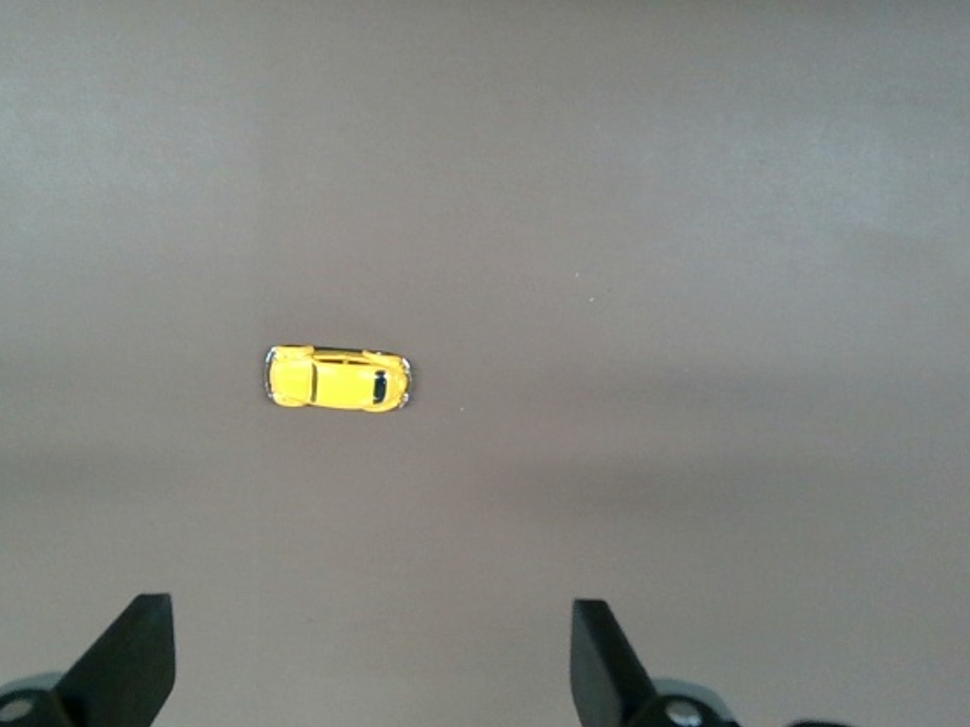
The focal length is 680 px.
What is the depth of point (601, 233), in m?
0.52
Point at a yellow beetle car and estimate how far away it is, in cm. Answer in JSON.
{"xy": [337, 381], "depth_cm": 50.6}
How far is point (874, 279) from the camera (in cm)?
53.4
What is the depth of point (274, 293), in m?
0.53
